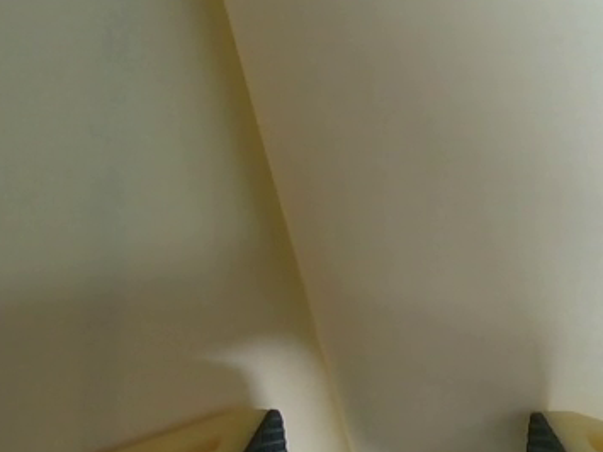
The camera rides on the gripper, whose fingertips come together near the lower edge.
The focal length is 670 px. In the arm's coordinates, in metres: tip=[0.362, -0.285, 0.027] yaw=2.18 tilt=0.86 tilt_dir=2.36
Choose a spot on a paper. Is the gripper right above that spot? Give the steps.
Paper: at (417, 124)
Spot straight below the gripper: (365, 417)
Gap right in the picture ≈ 0.009 m
Gap up in the picture ≈ 0.043 m
Picture right, in the arm's axes = (cos(yaw), sin(yaw)) = (cos(2.18), sin(2.18)) = (-0.572, 0.820)
Picture up, in the arm's axes = (-sin(yaw), cos(yaw)) = (-0.820, -0.572)
Move = gap right · picture right + gap up · picture up = 0.009 · (-0.572, 0.820) + 0.043 · (-0.820, -0.572) = (-0.040, -0.017) m
Target = tip + move = (0.362, -0.285) + (-0.040, -0.017) = (0.322, -0.302) m
Distance to move = √((-0.040)² + (-0.017)²) = 0.043 m
Lined up (within 0.02 m)? 0.043 ≥ 0.02, so no
